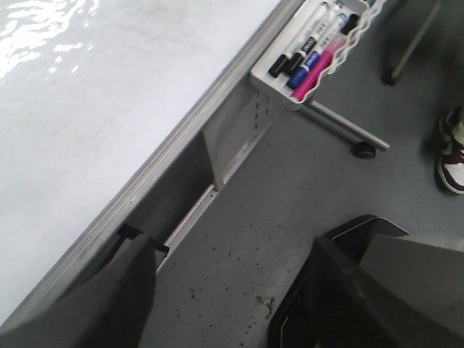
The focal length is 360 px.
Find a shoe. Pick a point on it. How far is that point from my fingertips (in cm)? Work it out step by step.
Where the fingertips would meet: at (231, 261), depth ≈ 11.6 cm
Shoe: at (452, 146), depth ≈ 109.1 cm
Forward = object depth − fingertip depth = 109.1 − 11.6 = 97.5 cm
Right of the fingertips ≈ 66.6 cm
Down from the fingertips ≈ -7.3 cm
Distance = √(forward² + right² + down²) = √(97.5² + 66.6² + (-7.3)²) = 118.3 cm
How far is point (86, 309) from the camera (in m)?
0.071
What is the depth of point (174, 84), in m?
0.286
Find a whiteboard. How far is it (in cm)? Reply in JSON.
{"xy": [87, 109], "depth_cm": 24.8}
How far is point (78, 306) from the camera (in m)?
0.072
